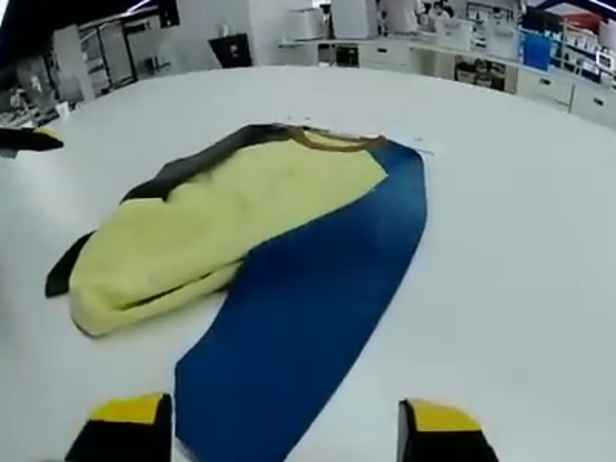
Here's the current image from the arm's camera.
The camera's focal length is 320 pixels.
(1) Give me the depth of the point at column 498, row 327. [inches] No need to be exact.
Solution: 8 inches
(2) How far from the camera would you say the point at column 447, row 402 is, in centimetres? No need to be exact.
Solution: 16 centimetres
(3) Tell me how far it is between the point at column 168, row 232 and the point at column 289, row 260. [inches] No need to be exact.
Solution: 5 inches
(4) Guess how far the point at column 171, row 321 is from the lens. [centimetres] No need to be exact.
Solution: 22 centimetres
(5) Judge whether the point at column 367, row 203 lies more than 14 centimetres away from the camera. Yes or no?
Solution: yes
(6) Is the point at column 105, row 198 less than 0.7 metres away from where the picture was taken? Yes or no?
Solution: yes
